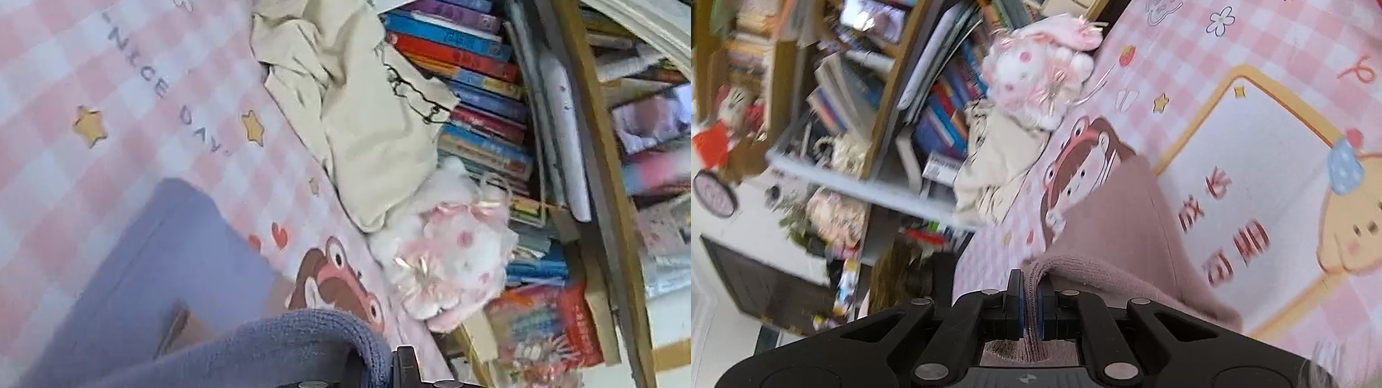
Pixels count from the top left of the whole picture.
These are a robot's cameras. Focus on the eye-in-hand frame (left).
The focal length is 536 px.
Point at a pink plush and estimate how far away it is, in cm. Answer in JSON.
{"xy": [449, 254], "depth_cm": 64.3}
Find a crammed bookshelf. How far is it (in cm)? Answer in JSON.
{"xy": [635, 95], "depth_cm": 64.9}
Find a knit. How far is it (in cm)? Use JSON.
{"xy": [184, 282], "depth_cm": 31.0}
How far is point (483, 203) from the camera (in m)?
0.643
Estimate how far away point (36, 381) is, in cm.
19.9
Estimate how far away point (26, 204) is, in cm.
22.0
